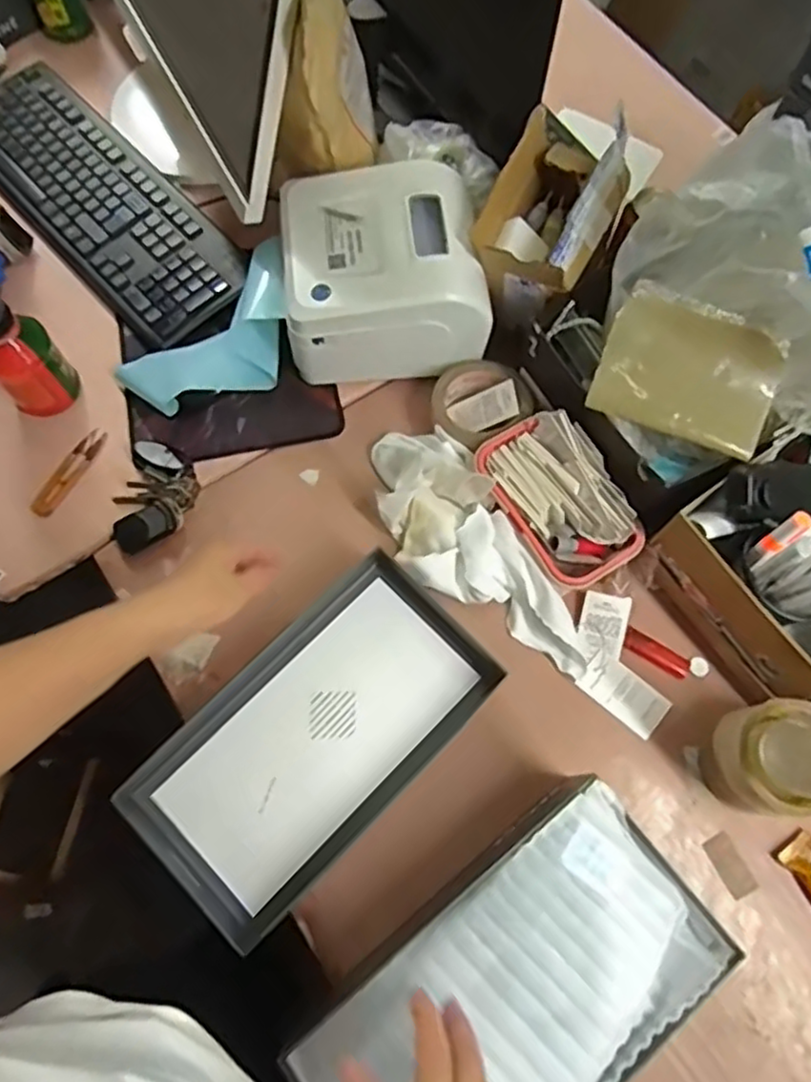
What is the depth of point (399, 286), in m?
0.628
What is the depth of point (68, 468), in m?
0.693
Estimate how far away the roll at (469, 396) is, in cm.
70.5
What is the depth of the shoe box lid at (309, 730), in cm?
59.1
